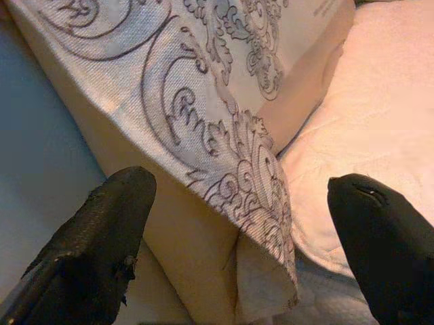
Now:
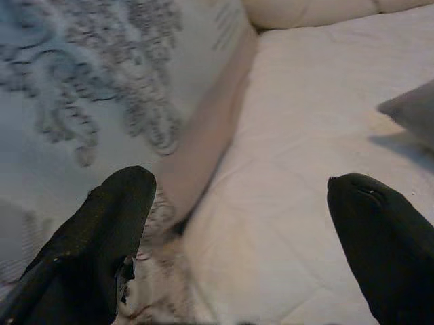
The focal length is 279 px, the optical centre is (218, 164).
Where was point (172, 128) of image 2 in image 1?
[275, 78]
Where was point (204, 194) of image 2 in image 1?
[293, 140]
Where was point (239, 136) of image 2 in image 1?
[328, 98]
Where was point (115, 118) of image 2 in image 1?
[244, 55]
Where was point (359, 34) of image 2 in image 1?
out of view
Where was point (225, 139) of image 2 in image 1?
[315, 98]
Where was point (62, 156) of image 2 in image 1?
[214, 74]
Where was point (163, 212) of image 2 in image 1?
[264, 141]
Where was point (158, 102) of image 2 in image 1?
[270, 52]
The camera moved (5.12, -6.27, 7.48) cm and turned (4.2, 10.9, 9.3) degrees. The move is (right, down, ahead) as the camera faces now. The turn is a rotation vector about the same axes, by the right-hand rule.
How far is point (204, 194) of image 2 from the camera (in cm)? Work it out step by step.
In image 1: (293, 140)
Lens distortion: small
Corrected for the turn = (293, 140) rotated by (-4.2, -10.9, -9.3) degrees = (235, 154)
Disparity in y = 154 - 194 = -40 px
Pixels from centre = 154 - 164 = -10 px
Depth = (focal length * move down - pixels from centre * move ahead) / disparity = (279 * (-6.27) - (-10) * 7.48) / (-40) = (-1749.33 - (-74.8)) / (-40) = -1674.53 / (-40) = 41.9 cm
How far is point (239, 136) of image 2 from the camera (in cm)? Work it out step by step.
In image 1: (328, 98)
Lens distortion: small
Corrected for the turn = (328, 98) rotated by (-4.2, -10.9, -9.3) degrees = (260, 110)
Disparity in y = 110 - 136 = -26 px
Pixels from centre = 110 - 164 = -54 px
Depth = (focal length * move down - pixels from centre * move ahead) / disparity = (279 * (-6.27) - (-54) * 7.48) / (-26) = (-1749.33 - (-403.92)) / (-26) = -1345.41 / (-26) = 51.7 cm
